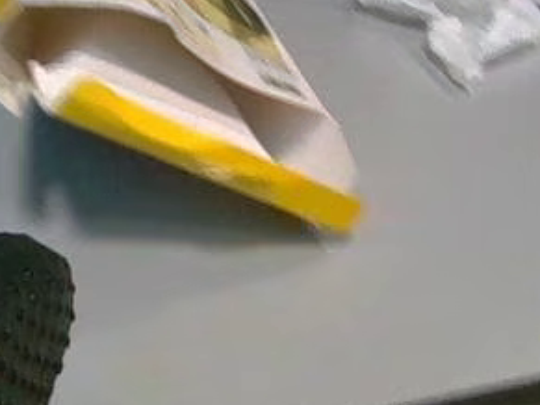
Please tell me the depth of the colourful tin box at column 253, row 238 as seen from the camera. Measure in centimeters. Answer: No colourful tin box in this image.
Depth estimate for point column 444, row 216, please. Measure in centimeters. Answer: 26.5 centimeters.
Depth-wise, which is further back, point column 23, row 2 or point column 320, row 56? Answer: Point column 320, row 56.
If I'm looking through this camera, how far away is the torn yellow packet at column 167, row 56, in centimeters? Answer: 23.1 centimeters.
